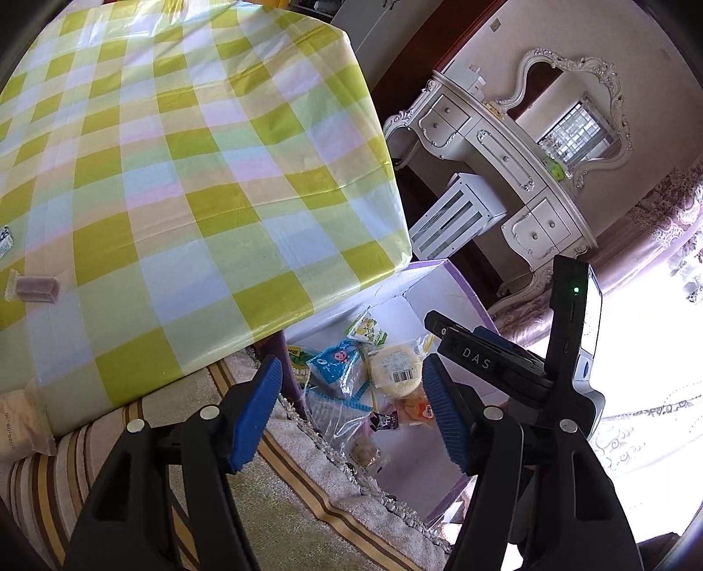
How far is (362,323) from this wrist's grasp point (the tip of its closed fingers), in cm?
23.8

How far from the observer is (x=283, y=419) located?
6.20 inches

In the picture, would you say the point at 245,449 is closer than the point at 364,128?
Yes

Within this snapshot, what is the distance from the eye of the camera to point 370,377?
330 mm

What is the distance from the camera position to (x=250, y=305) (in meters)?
0.185

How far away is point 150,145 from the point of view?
197 mm

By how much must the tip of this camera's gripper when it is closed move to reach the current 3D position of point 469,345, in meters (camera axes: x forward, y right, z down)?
(0.038, 0.079, 0.001)

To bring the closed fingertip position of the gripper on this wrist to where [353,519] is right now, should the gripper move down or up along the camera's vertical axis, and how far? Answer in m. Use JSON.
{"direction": "down", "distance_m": 0.081}

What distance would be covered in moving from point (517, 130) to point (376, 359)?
158.8cm

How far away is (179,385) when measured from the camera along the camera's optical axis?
0.137 metres

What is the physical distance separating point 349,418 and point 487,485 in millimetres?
252

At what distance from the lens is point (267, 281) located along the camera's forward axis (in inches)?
7.94

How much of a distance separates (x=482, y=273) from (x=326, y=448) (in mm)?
1788

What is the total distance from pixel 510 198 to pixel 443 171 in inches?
23.41

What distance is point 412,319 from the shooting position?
46.0 cm

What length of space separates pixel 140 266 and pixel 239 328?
0.090 m

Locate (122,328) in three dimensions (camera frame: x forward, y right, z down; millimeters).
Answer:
(127, -149, 23)

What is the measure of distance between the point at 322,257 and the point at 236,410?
179 mm

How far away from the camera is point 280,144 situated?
28.5 centimetres

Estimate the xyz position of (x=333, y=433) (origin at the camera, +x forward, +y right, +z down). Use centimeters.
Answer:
(25.6, -2.0, 14.8)

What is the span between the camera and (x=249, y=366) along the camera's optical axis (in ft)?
0.599

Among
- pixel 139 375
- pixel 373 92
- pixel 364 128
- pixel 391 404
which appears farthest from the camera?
pixel 373 92

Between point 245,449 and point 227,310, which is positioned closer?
point 245,449

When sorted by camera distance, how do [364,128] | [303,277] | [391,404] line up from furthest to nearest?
[391,404] > [364,128] > [303,277]

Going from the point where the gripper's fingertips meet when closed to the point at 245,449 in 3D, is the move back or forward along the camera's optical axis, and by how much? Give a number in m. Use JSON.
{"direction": "back", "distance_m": 0.062}

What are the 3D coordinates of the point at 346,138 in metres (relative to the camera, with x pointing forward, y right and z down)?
(0.287, -0.007, -0.184)
